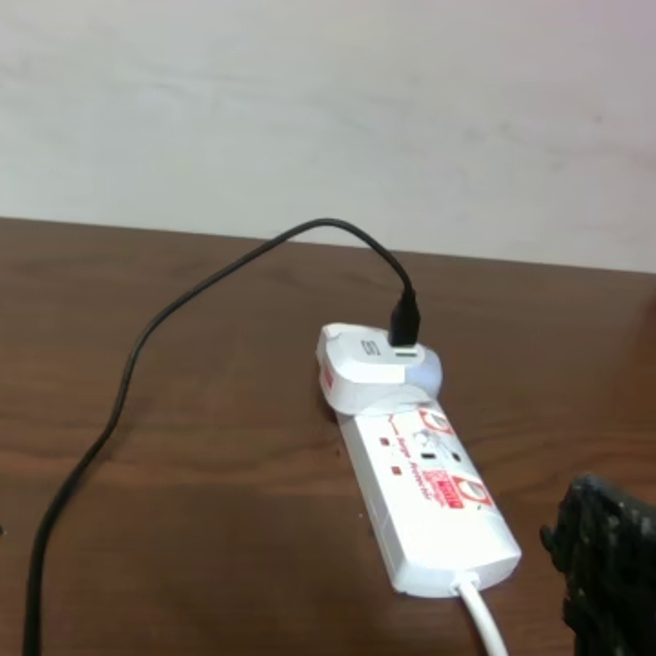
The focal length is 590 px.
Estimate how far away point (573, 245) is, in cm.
66.1
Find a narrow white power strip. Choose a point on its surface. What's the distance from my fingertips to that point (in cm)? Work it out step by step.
Where the fingertips would meet: at (244, 542), depth: about 9.5 cm
Narrow white power strip: at (447, 543), depth: about 27.9 cm
Forward = object depth - fingertip depth = 27.9 - 9.5 = 18.4 cm
Right of the fingertips: about 9.5 cm
Down from the fingertips: about 6.9 cm
Straight-line distance = sqrt(forward^2 + right^2 + down^2) = sqrt(18.4^2 + 9.5^2 + 6.9^2) = 21.8 cm
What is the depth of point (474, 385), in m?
0.45
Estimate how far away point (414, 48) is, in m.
0.54
